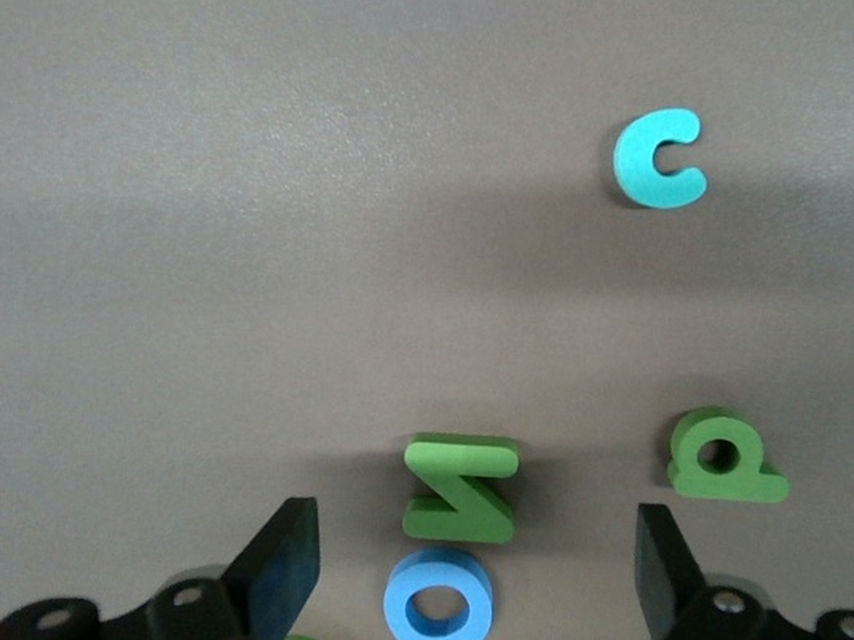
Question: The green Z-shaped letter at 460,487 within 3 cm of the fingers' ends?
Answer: yes

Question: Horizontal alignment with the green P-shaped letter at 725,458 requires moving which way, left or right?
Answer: right

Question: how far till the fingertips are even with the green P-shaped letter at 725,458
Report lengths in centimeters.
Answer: about 1.5 cm

